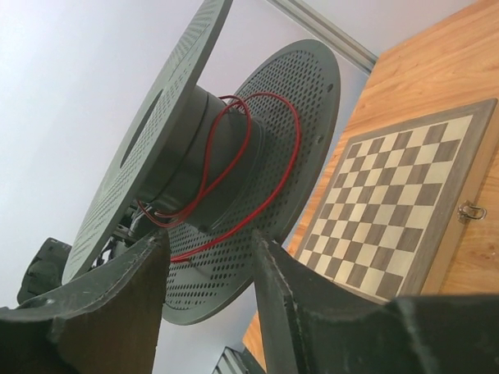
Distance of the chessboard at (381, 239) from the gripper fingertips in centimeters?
My estimate: 38.1 centimeters.
